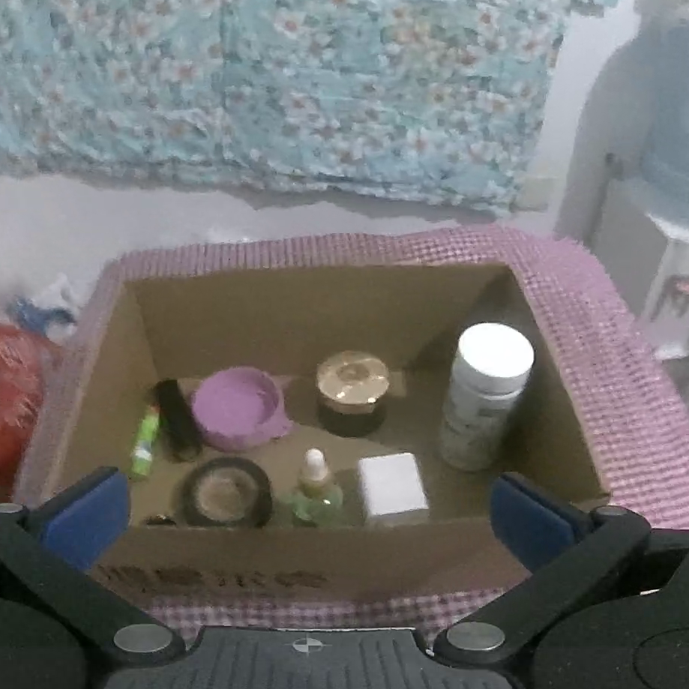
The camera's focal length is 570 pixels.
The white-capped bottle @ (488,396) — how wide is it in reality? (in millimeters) I'd put it at 48 millimeters.
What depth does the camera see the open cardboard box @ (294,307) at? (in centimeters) Roughly 42.8 centimeters from the viewpoint.
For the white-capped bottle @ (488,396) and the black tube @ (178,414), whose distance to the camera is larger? Looks like the black tube.
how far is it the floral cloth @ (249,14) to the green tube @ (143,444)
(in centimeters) About 74.2 centimeters, straight-line.
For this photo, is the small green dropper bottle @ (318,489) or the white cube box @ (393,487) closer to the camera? The nearer one is the small green dropper bottle.
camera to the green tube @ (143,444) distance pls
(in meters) About 0.408 meters.
